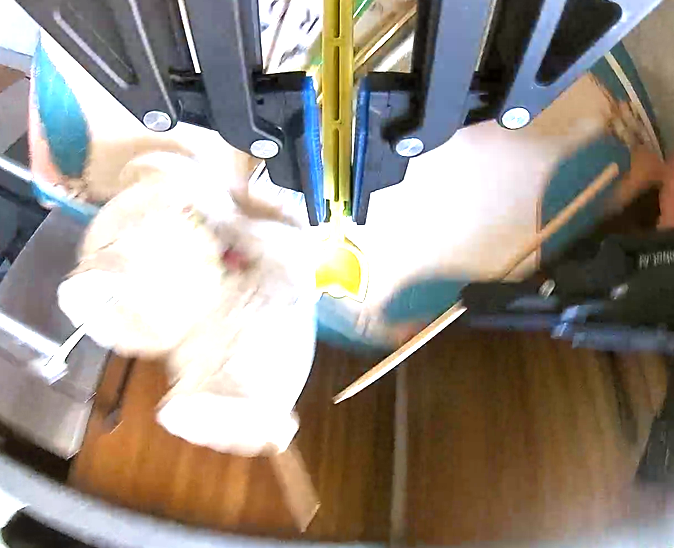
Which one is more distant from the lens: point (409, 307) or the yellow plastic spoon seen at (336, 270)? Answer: point (409, 307)
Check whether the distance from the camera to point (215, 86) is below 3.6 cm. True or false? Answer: False.
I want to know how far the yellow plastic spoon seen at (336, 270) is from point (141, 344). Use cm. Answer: 16
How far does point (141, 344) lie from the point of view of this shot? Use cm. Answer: 21
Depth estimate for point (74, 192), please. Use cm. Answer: 24
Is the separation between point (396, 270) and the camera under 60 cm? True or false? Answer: True.
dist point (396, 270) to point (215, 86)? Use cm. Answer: 25
